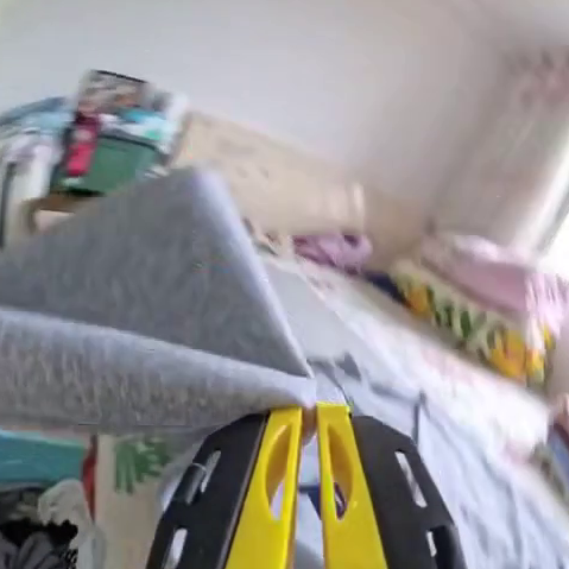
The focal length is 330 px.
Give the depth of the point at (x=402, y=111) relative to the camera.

2272 mm from the camera.

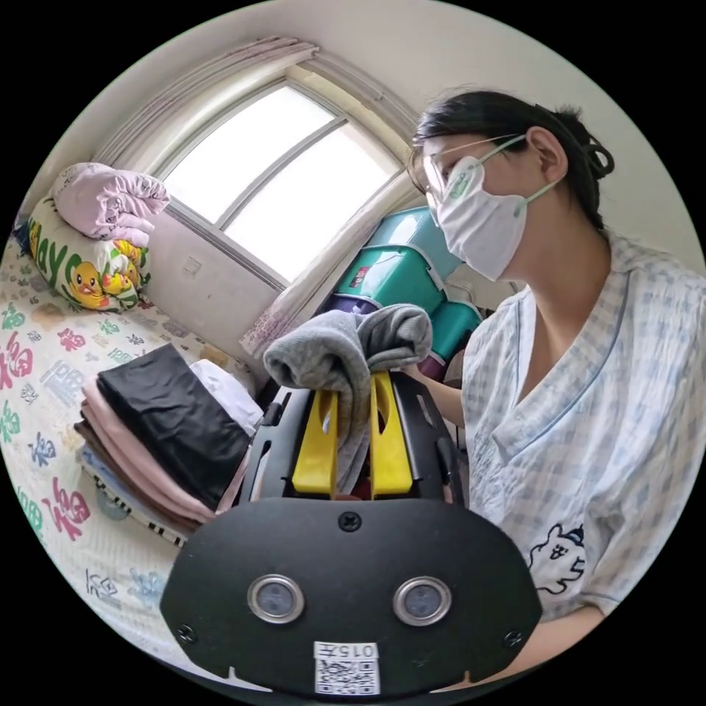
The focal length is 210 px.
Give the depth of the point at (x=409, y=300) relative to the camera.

932 mm from the camera.

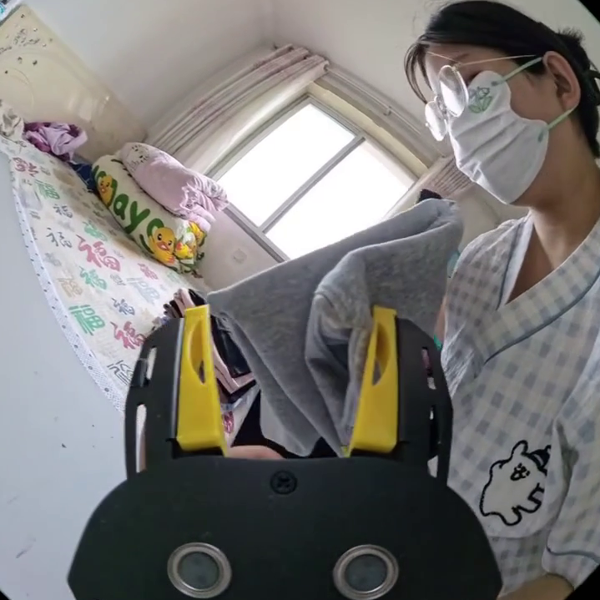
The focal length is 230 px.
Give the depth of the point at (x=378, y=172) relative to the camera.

2060 mm from the camera.

